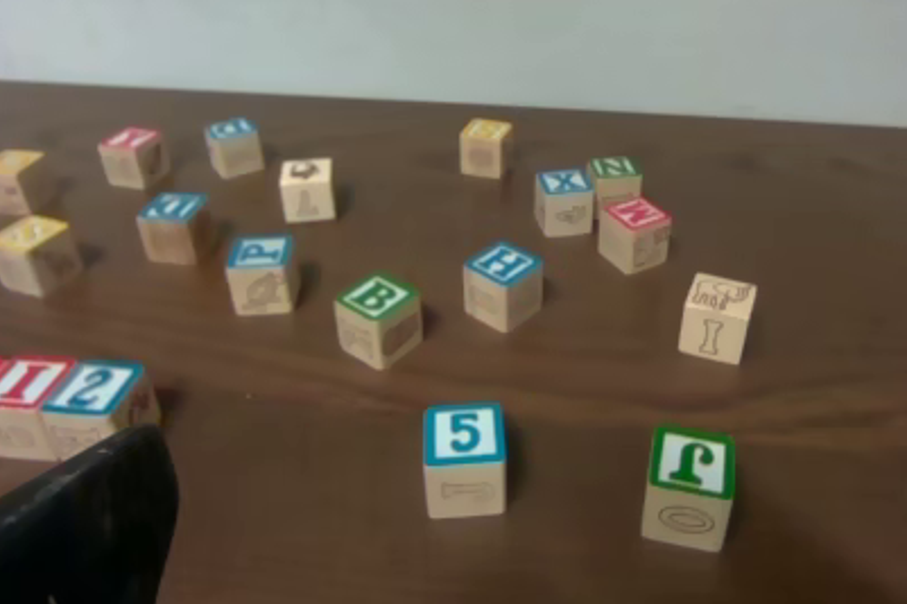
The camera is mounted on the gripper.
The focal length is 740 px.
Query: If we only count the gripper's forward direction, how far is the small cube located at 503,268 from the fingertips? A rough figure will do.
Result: In the gripper's forward direction, the gap from the tips to the small cube located at 503,268 measures 25 centimetres.
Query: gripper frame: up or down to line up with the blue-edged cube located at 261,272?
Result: To aim directly at the blue-edged cube located at 261,272, the end effector must shift, in its own frame, down.
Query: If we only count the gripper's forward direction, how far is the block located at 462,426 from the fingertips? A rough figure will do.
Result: In the gripper's forward direction, the gap from the tips to the block located at 462,426 measures 15 centimetres.
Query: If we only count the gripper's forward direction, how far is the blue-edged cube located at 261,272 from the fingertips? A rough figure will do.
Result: In the gripper's forward direction, the gap from the tips to the blue-edged cube located at 261,272 measures 25 centimetres.
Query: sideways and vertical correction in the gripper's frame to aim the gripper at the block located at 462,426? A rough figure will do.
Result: Aligning the claw with the block located at 462,426 in the gripper's own frame takes 3 centimetres to the left and 12 centimetres down.
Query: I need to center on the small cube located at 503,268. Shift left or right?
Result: For alignment with the small cube located at 503,268, the direction of travel is left.
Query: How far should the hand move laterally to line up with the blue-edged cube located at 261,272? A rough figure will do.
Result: With respect to the gripper tips, the lateral displacement of the blue-edged cube located at 261,272 is 14 centimetres to the left.
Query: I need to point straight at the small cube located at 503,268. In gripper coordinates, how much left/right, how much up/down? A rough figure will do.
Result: The in-plane displacement from the gripper axis to the small cube located at 503,268 amounts to 1 centimetre to the left and 10 centimetres down.
